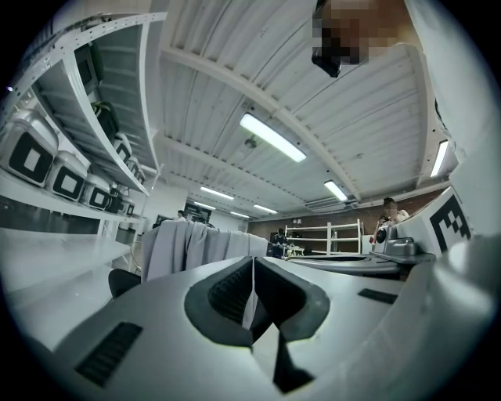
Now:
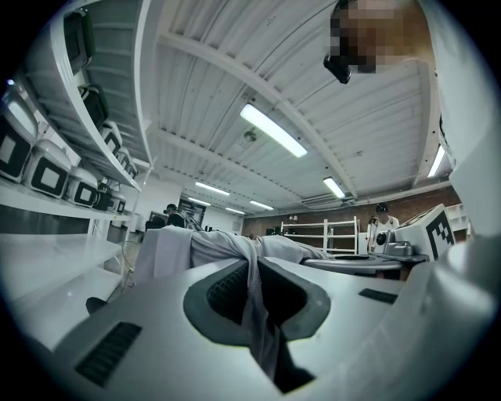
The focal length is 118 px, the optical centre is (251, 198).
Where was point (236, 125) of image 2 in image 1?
[237, 133]
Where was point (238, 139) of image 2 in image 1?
[239, 146]
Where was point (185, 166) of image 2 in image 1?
[191, 171]
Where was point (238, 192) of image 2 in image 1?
[242, 196]
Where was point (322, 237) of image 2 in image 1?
[325, 240]
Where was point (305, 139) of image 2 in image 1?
[304, 144]
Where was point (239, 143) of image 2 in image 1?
[241, 150]
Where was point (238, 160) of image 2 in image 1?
[241, 165]
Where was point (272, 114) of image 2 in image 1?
[270, 122]
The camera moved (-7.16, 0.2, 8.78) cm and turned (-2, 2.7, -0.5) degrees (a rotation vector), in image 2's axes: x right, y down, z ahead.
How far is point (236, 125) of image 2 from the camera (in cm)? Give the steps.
Same point in image 1: (237, 133)
Lens distortion: too large to triangulate
Estimated depth ≈ 188.1 cm
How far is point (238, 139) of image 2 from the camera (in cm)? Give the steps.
Same point in image 1: (239, 146)
Lens distortion: small
Corrected for the turn = (239, 146) rotated by (2, -2.7, 0.5) degrees = (234, 141)
Shift in x = 234 - 238 = -4 px, too small to triangulate
Estimated depth ≈ 219.8 cm
